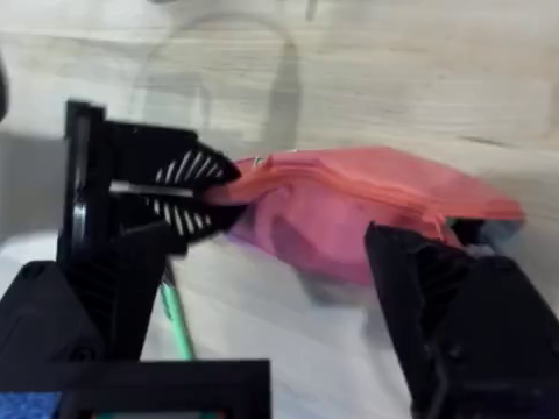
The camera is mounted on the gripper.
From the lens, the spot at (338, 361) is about 0.35 metres away.
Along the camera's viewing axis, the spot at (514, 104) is 0.30 metres out.
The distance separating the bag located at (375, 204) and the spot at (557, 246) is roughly 0.13 metres.
